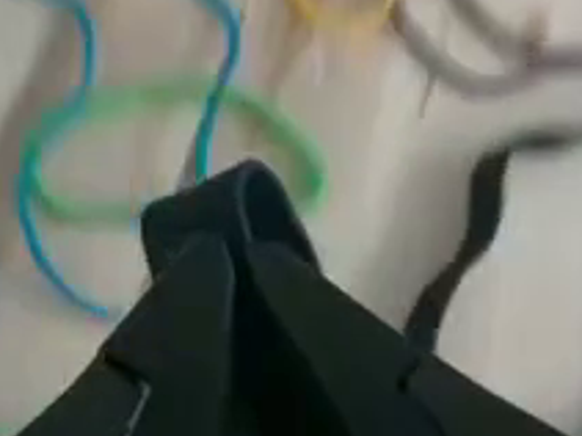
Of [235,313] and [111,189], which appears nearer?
[235,313]

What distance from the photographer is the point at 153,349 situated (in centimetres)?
7.8

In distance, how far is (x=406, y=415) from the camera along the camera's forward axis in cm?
6.8

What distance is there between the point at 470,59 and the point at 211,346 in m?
0.198

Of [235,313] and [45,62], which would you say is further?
[45,62]

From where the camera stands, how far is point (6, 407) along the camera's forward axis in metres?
0.189

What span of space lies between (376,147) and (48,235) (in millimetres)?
89

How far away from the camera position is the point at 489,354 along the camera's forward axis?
0.777 ft

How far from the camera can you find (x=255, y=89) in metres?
0.231

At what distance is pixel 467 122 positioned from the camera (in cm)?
25.3

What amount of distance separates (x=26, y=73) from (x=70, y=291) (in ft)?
0.176

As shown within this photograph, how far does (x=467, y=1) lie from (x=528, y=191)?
58 millimetres

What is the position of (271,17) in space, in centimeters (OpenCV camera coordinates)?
(-0.5, -5.3, 23.8)

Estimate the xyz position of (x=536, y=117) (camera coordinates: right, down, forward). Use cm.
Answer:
(6.8, -2.9, 26.3)

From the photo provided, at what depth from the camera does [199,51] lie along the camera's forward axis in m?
0.228

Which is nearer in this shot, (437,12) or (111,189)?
(111,189)

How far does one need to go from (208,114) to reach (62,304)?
6.0 centimetres

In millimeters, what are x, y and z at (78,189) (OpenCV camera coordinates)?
(-50, -7, 206)

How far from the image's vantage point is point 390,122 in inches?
9.59

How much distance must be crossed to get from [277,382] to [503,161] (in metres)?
0.178

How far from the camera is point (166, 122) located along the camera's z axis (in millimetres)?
219

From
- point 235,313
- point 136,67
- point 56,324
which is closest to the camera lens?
point 235,313

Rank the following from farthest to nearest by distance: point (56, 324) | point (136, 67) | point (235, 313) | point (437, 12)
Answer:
point (437, 12) → point (136, 67) → point (56, 324) → point (235, 313)
